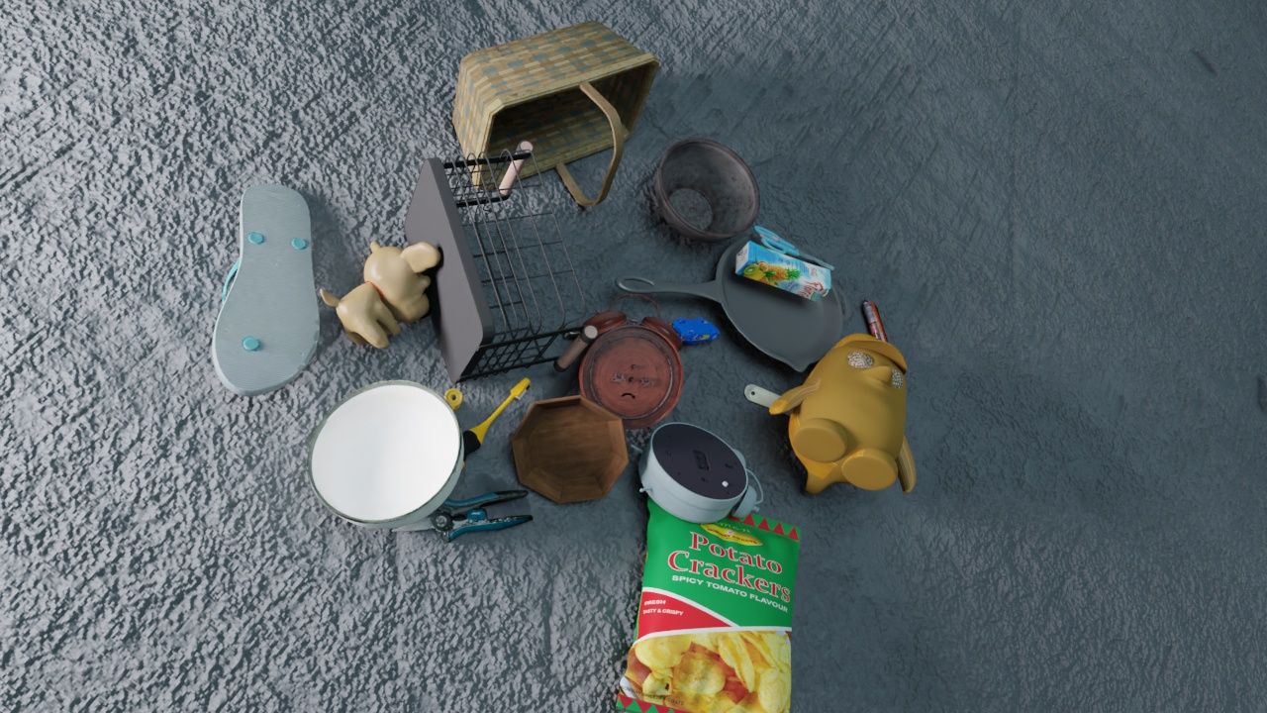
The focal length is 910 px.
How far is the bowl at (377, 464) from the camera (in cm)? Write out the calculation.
Edge pixels: (309, 454), (464, 454)
True size across the view ≈ 15.6 cm
Size in the image = 464 - 309 = 155 px
Depth = focal length × true size / size in the image = 910 × 15.6 / 155 = 91.6 cm
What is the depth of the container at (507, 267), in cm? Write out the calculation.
Edge pixels: (469, 159), (518, 369)
True size across the view ≈ 23.7 cm
Size in the image = √((518 - 469)² + (369 - 159)²) = 216 px
Depth = focal length × true size / size in the image = 910 × 23.7 / 216 = 99.8 cm
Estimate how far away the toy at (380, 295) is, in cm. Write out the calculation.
Edge pixels: (344, 332), (436, 246)
True size across the view ≈ 13.5 cm
Size in the image = √((436 - 344)² + (332 - 246)²) = 126 px
Depth = focal length × true size / size in the image = 910 × 13.5 / 126 = 97.5 cm
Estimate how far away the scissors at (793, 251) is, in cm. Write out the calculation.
Edge pixels: (754, 225), (834, 270)
True size across the view ≈ 12.3 cm
Size in the image = √((834 - 754)² + (270 - 225)²) = 92 px
Depth = focal length × true size / size in the image = 910 × 12.3 / 92 = 121.7 cm
